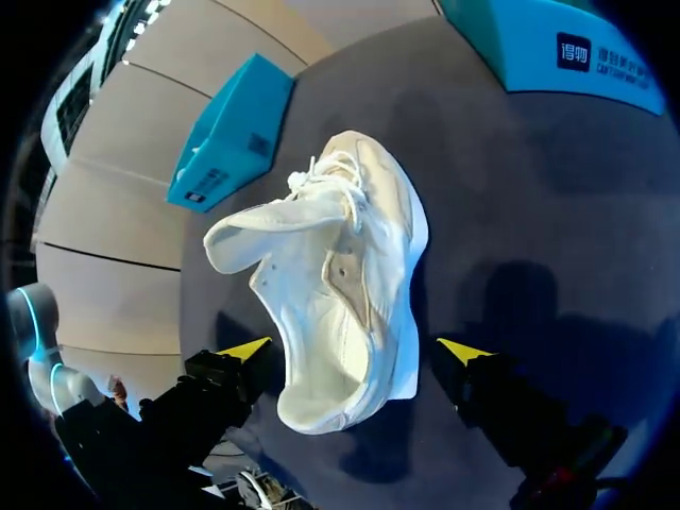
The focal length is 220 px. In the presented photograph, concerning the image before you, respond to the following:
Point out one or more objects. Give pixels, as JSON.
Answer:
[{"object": "white sneaker", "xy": [340, 288]}]

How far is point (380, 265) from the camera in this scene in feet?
0.503

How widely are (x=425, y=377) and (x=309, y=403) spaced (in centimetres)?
11.4

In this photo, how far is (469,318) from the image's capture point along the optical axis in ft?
0.580

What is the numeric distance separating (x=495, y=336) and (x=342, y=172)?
0.194m

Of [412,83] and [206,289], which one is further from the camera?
[206,289]

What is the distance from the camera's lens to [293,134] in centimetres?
36.3

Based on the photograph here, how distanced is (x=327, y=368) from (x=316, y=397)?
0.029m

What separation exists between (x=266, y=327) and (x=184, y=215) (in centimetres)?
155.6

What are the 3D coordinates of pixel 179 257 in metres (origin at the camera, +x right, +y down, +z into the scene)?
(-1.256, -0.025, 1.237)

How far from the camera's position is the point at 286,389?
0.473ft

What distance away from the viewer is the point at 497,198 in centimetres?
17.4

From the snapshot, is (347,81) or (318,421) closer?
(318,421)

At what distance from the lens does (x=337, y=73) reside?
0.336 meters

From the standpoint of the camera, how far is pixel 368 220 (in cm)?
15.7

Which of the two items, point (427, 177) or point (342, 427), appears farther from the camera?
point (427, 177)

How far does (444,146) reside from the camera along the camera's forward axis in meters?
0.208

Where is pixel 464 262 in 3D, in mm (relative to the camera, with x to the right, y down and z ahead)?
(100, 2, 186)
